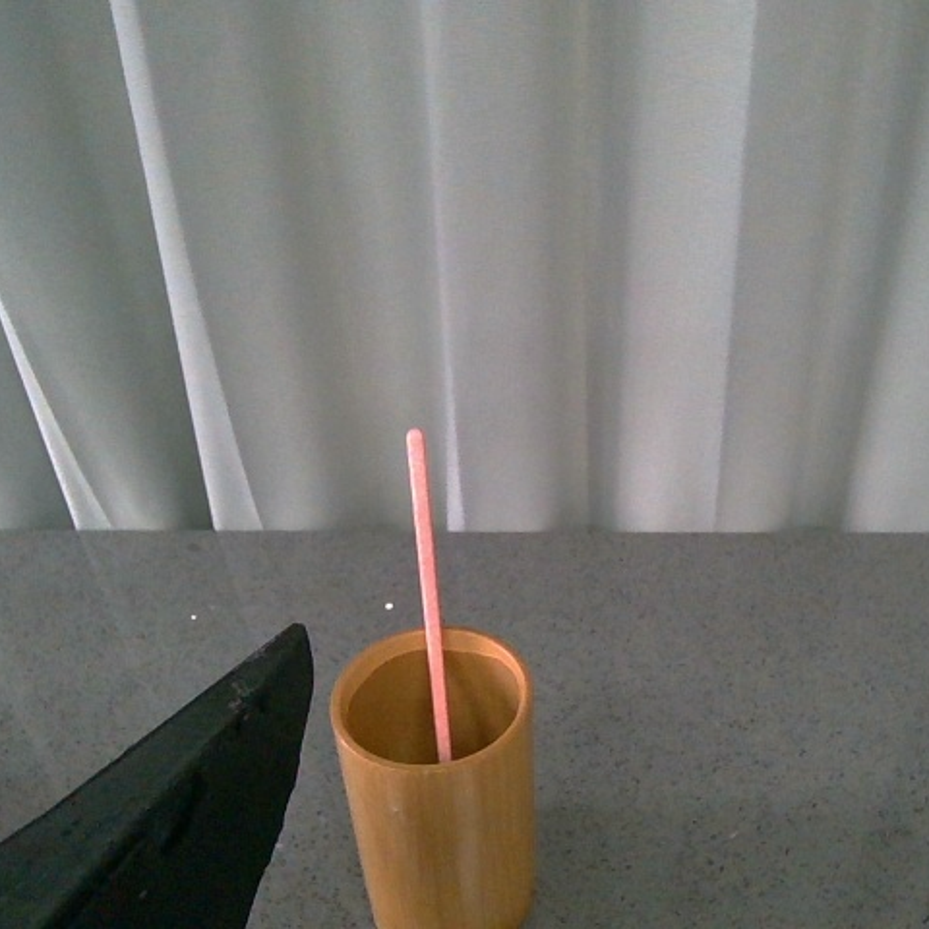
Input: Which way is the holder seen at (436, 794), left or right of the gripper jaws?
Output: Left.
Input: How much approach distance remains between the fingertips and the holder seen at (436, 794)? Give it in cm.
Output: 10.9 cm.
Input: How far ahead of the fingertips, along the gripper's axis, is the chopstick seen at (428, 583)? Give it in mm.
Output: 183 mm.
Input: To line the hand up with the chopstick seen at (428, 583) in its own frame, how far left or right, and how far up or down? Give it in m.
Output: Left 0.060 m, down 0.133 m.
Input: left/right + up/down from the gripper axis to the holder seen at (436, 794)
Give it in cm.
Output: Left 5.0 cm, down 17.2 cm.
